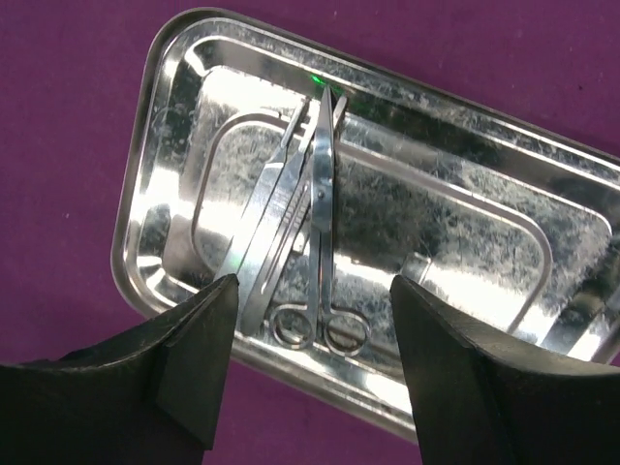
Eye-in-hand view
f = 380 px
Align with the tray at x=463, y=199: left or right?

right

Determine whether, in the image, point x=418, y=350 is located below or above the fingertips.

below

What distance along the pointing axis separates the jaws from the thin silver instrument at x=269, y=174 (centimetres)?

~6.3 cm

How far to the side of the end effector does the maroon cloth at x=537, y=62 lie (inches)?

3.6 in right

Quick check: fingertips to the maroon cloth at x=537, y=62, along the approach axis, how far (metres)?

~0.071 m

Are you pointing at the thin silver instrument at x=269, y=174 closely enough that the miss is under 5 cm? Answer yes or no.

yes

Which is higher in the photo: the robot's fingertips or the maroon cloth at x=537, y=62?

the maroon cloth at x=537, y=62

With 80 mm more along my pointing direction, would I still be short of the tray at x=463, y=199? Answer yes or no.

no

